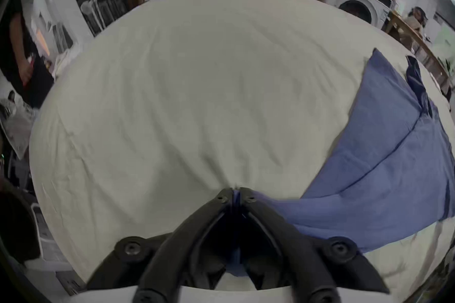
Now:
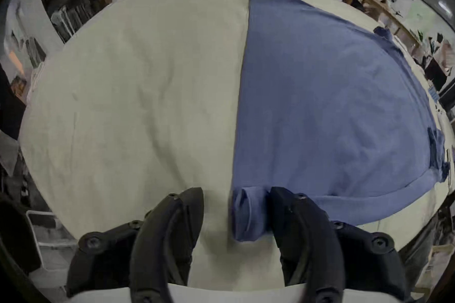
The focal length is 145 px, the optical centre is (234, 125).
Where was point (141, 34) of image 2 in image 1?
[171, 82]
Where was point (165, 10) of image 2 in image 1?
[204, 41]
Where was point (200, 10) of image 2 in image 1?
[253, 52]
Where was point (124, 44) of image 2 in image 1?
[147, 95]
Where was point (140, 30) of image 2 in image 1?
[170, 74]
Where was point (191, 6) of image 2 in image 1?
[239, 41]
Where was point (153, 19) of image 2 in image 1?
[187, 55]
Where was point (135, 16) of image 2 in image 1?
[163, 39]
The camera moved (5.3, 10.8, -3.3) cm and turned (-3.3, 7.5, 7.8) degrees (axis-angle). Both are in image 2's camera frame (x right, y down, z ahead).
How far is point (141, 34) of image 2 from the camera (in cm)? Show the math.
Match in image 1: (171, 82)
Lens distortion: too large to triangulate
Depth by eye ≈ 18.7 cm
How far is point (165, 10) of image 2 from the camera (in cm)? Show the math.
Match in image 1: (204, 41)
Lens distortion: too large to triangulate
Depth by eye ≈ 22.7 cm
